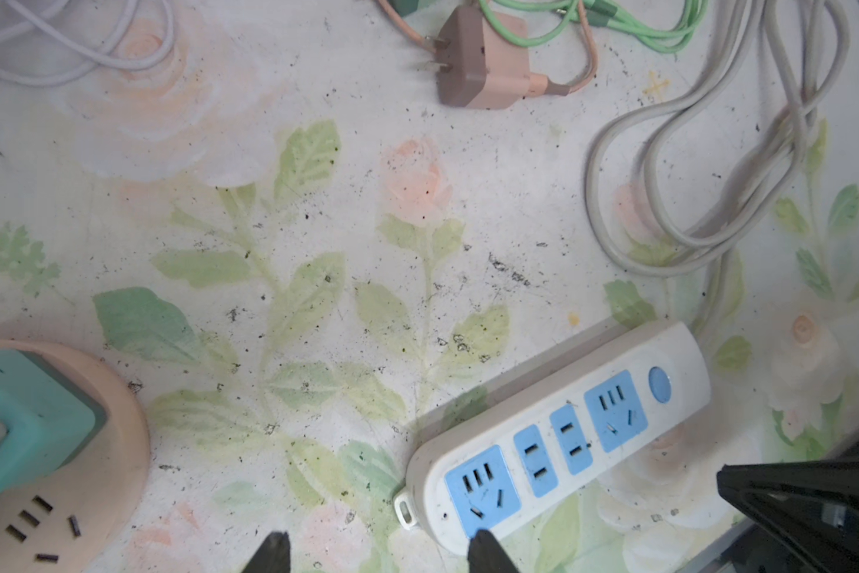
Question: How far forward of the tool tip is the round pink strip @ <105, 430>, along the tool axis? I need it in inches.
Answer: 2.6

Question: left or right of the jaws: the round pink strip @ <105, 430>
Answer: left

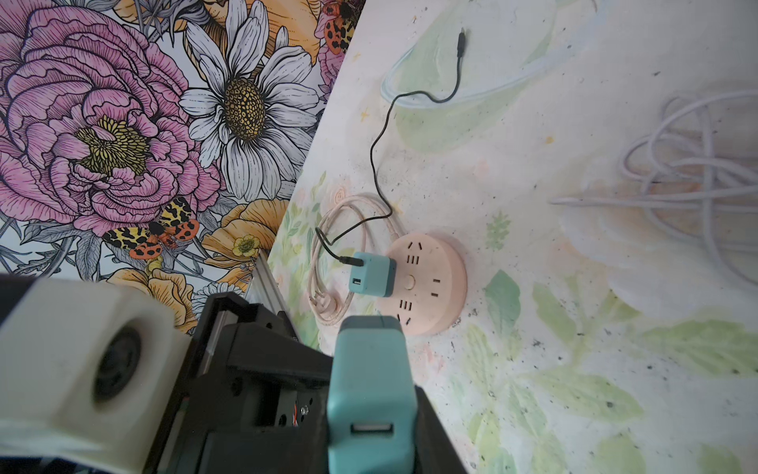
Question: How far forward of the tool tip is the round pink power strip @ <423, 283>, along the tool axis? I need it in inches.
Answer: 6.5

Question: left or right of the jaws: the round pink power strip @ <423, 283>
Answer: right

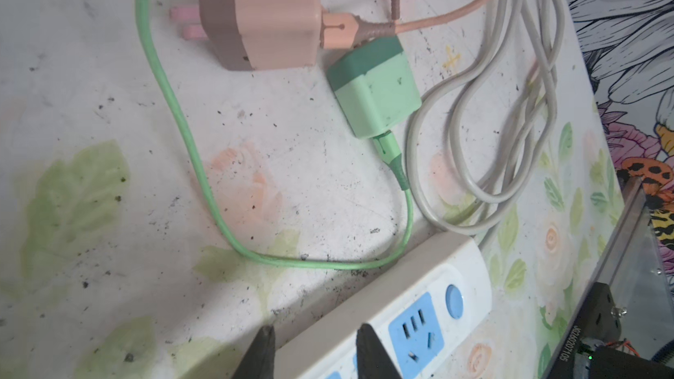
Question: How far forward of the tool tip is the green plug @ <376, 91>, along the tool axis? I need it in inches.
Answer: 3.8

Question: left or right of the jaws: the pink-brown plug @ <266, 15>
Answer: left

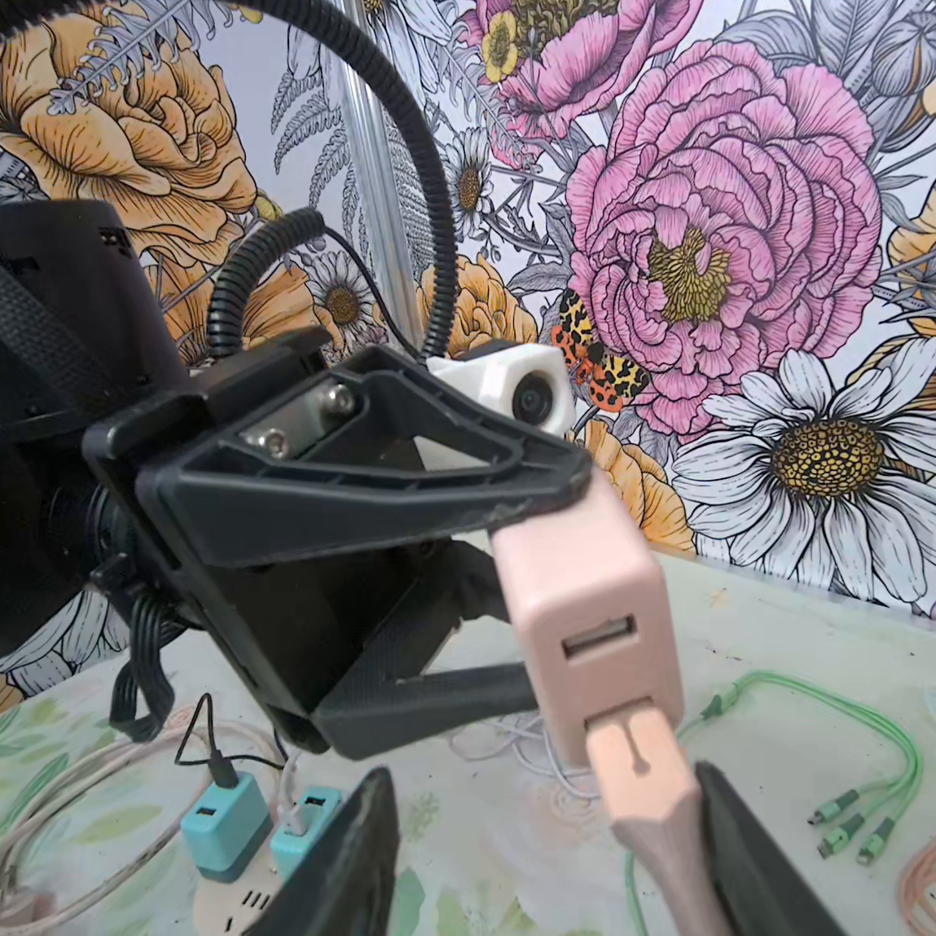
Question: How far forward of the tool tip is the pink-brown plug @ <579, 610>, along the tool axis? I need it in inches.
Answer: 0.3

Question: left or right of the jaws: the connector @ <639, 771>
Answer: right

